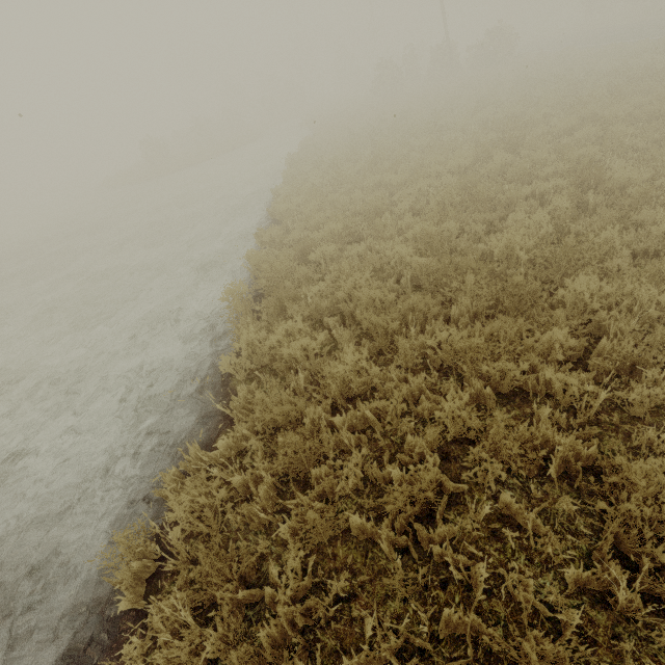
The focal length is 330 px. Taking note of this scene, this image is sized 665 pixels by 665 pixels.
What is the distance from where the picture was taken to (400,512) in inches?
120

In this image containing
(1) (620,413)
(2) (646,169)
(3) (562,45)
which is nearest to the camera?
(1) (620,413)

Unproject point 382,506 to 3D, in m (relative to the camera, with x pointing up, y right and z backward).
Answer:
(-1.64, 0.48, -3.14)

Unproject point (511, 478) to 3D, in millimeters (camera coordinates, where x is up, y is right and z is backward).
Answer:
(-1258, 1545, -2865)

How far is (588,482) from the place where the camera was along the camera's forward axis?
9.41ft

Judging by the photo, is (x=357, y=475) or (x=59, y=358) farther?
(x=59, y=358)

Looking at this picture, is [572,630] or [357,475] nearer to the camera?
[572,630]

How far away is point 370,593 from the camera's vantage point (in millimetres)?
2648

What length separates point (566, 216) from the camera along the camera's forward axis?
5.56m

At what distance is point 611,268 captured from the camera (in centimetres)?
446

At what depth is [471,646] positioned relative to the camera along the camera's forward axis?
2.17m

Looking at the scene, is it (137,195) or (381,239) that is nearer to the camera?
(381,239)

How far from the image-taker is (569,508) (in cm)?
272

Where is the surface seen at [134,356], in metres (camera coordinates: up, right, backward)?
(-0.49, -3.98, -6.68)

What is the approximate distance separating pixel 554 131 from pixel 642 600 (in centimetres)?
1078

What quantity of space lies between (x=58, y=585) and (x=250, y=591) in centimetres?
241

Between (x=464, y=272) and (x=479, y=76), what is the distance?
84.9ft

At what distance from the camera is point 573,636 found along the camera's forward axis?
2.16 m

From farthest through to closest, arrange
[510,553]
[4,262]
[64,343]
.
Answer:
[4,262] > [64,343] > [510,553]

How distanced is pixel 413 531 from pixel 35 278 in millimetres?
16397
